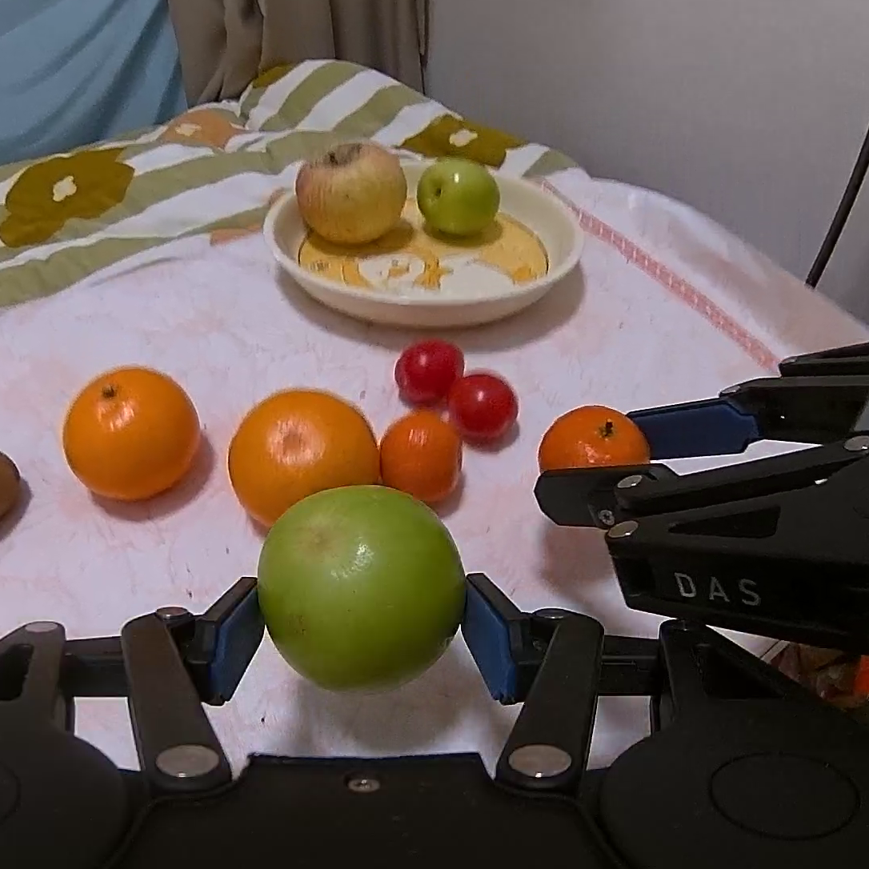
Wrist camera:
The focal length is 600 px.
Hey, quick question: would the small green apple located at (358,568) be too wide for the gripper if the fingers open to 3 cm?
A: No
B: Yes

B: Yes

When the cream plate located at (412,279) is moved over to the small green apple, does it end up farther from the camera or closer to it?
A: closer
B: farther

A: closer

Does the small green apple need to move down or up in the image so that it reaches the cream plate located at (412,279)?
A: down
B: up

B: up

